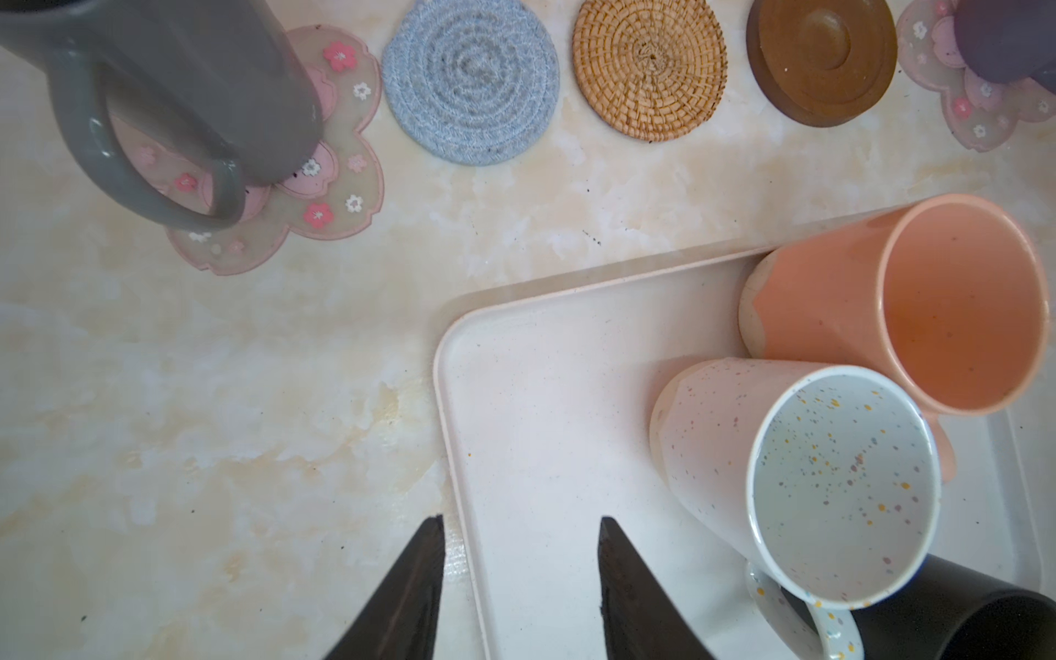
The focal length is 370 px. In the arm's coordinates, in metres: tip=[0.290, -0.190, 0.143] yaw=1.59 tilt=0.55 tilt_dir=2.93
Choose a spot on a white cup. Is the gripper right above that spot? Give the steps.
White cup: pixel (797, 457)
Spot straight below the gripper: (492, 429)
Offset right in the image ≈ 0.172 m
Offset up in the image ≈ -0.013 m
Image right, in the arm's axes = (cos(yaw), sin(yaw)) = (cos(1.59), sin(1.59)) = (-0.019, 1.000)
Image up, in the arm's axes = (-sin(yaw), cos(yaw)) = (-1.000, -0.019)
Move = offset right * image right + offset up * image up = 0.172 * (-0.019, 1.000) + (-0.013) * (-1.000, -0.019) = (0.010, 0.172) m
New position = tip + move = (0.290, -0.190) + (0.010, 0.172) = (0.300, -0.018) m
Length of the move = sqrt(0.010^2 + 0.172^2) = 0.172 m
Lined up (within 0.02 m)? 0.172 >= 0.02, so no
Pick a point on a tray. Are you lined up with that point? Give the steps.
Tray: pixel (551, 369)
Spot straight below the gripper: (492, 429)
Offset right in the image ≈ 0.037 m
Offset up in the image ≈ 0.032 m
Image right, in the arm's axes = (cos(yaw), sin(yaw)) = (cos(1.59), sin(1.59)) = (-0.019, 1.000)
Image up, in the arm's axes = (-sin(yaw), cos(yaw)) = (-1.000, -0.019)
Move = offset right * image right + offset up * image up = 0.037 * (-0.019, 1.000) + 0.032 * (-1.000, -0.019) = (-0.033, 0.036) m
New position = tip + move = (0.290, -0.190) + (-0.033, 0.036) = (0.257, -0.154) m
Length of the move = sqrt((-0.033)^2 + 0.036^2) = 0.049 m
Lined up (within 0.02 m)? 0.049 >= 0.02, so no
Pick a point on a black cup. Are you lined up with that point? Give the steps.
Black cup: pixel (958, 615)
Spot straight below the gripper: (492, 429)
Offset right in the image ≈ 0.181 m
Offset up in the image ≈ -0.054 m
Image right, in the arm's axes = (cos(yaw), sin(yaw)) = (cos(1.59), sin(1.59)) = (-0.019, 1.000)
Image up, in the arm's axes = (-sin(yaw), cos(yaw)) = (-1.000, -0.019)
Move = offset right * image right + offset up * image up = 0.181 * (-0.019, 1.000) + (-0.054) * (-1.000, -0.019) = (0.051, 0.182) m
New position = tip + move = (0.290, -0.190) + (0.051, 0.182) = (0.341, -0.008) m
Length of the move = sqrt(0.051^2 + 0.182^2) = 0.189 m
Lined up (within 0.02 m)? 0.189 >= 0.02, so no
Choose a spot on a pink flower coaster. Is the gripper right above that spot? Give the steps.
Pink flower coaster: pixel (925, 58)
Spot straight below the gripper: (492, 429)
Offset right in the image ≈ 0.318 m
Offset up in the image ≈ 0.245 m
Image right, in the arm's axes = (cos(yaw), sin(yaw)) = (cos(1.59), sin(1.59)) = (-0.019, 1.000)
Image up, in the arm's axes = (-sin(yaw), cos(yaw)) = (-1.000, -0.019)
Move = offset right * image right + offset up * image up = 0.318 * (-0.019, 1.000) + 0.245 * (-1.000, -0.019) = (-0.251, 0.313) m
New position = tip + move = (0.290, -0.190) + (-0.251, 0.313) = (0.039, 0.123) m
Length of the move = sqrt((-0.251)^2 + 0.313^2) = 0.401 m
Lined up (within 0.02 m)? 0.401 >= 0.02, so no
